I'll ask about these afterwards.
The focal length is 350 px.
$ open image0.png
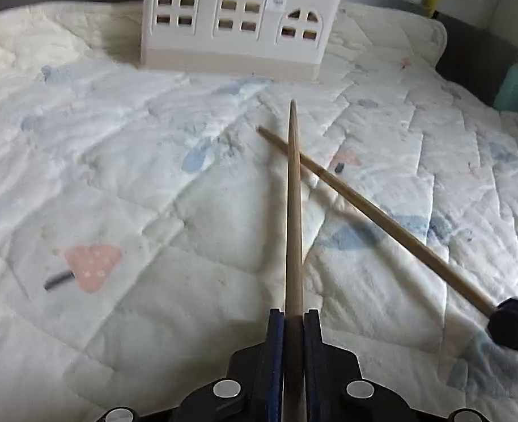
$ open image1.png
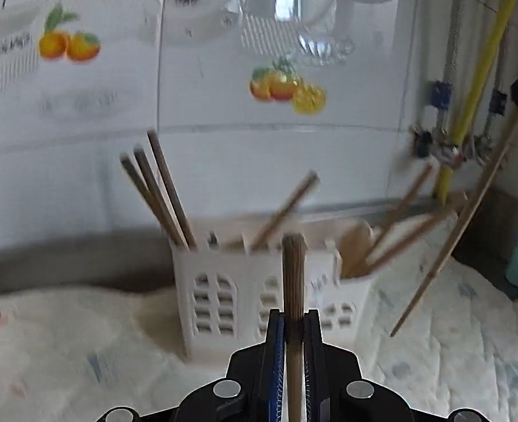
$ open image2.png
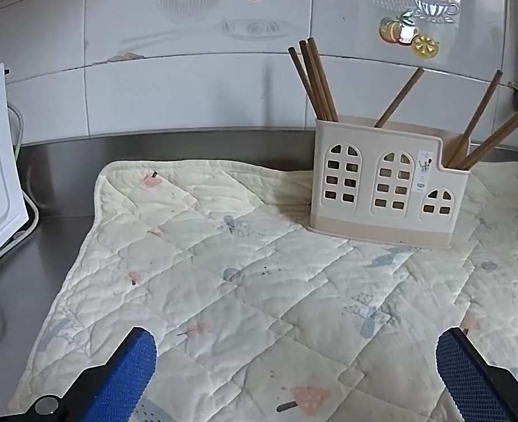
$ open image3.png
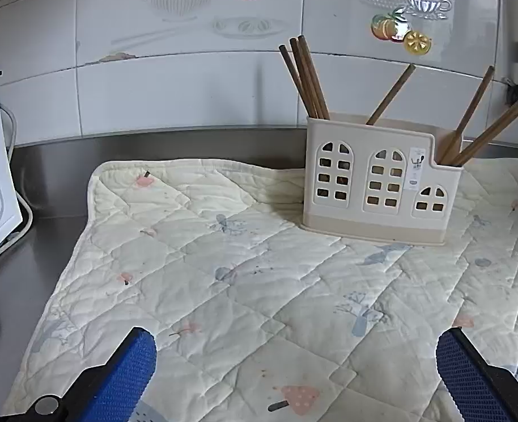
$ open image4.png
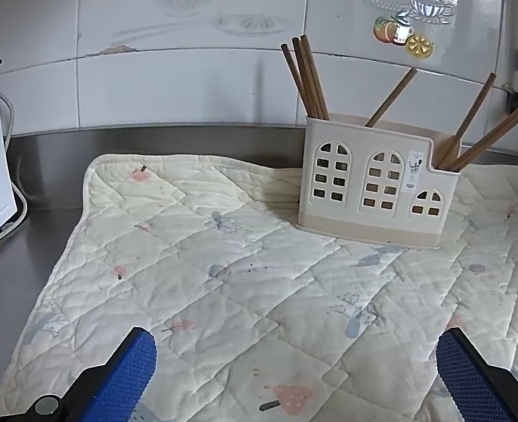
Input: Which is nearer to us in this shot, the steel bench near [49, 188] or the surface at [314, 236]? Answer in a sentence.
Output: Out of the steel bench near [49, 188] and the surface at [314, 236], closest to the camera is the surface at [314, 236].
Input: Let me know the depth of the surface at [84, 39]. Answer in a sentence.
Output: The depth of the surface at [84, 39] is 16.5 in.
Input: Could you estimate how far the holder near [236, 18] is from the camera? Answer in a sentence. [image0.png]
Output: The holder near [236, 18] appears at a camera distance of 11.6 in.
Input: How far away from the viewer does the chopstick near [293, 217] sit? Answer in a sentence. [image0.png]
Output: In camera coordinates, the chopstick near [293, 217] has a depth of 6.4 in.
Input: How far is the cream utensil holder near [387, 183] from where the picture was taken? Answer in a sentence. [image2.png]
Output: The estimated depth of the cream utensil holder near [387, 183] from the camera is 15.3 in.
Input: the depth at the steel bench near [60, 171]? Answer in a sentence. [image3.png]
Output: The range from the camera to the steel bench near [60, 171] is 19.3 in.
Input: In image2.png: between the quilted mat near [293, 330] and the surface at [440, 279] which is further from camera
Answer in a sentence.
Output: Of the pair the quilted mat near [293, 330] and the surface at [440, 279], the one farther out is the surface at [440, 279].
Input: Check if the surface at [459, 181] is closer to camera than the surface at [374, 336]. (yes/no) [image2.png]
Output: no
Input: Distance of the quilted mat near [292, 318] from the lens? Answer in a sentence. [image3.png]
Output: From the lens, the quilted mat near [292, 318] is about 11.5 in away.
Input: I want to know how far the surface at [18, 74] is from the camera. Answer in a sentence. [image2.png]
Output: From the lens, the surface at [18, 74] is about 17.1 in away.
